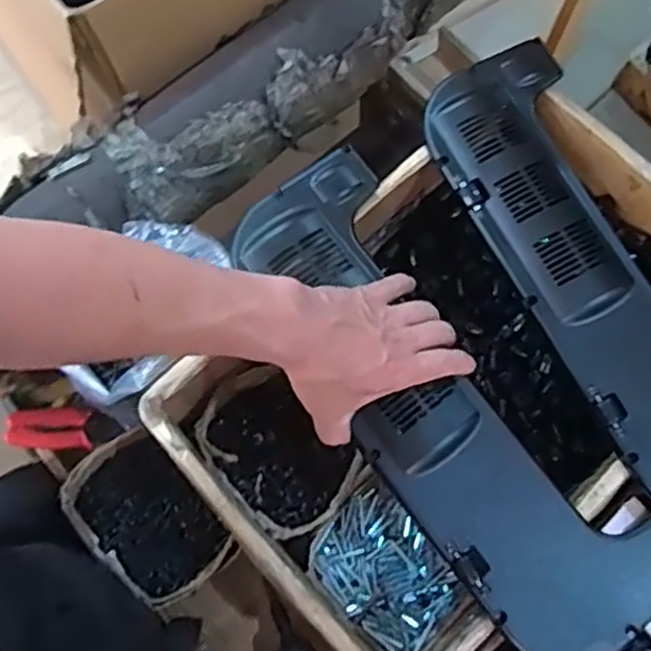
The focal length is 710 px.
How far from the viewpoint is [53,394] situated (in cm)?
86.4

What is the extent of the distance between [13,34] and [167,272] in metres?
0.829

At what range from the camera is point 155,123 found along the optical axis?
2.332 feet

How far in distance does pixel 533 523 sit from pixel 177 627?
293 millimetres

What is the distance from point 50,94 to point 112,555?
0.736 meters

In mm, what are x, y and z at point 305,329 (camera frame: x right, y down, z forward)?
(-13, 1, 510)

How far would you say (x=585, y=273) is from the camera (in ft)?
2.122

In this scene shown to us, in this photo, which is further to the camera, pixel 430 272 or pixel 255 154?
pixel 430 272

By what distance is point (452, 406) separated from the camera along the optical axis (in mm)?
614

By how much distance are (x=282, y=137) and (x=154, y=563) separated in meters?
0.462

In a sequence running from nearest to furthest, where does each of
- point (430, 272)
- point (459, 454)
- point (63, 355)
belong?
point (63, 355) < point (459, 454) < point (430, 272)

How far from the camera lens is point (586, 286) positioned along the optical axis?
2.116ft

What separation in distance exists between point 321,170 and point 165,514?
1.321ft

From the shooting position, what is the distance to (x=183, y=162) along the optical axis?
0.701 meters

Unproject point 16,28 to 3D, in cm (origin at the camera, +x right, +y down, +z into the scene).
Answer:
(-46.4, -45.0, 107.4)

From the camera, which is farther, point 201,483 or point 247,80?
point 247,80

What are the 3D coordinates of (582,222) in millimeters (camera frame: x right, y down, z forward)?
(243, -98, 652)

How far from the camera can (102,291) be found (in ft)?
1.427

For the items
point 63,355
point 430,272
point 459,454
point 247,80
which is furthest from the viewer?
point 430,272

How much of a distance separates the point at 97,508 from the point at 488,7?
0.890 meters

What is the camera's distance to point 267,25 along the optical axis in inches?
29.47

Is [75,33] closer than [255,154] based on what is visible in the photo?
Yes

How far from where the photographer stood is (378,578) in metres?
0.715
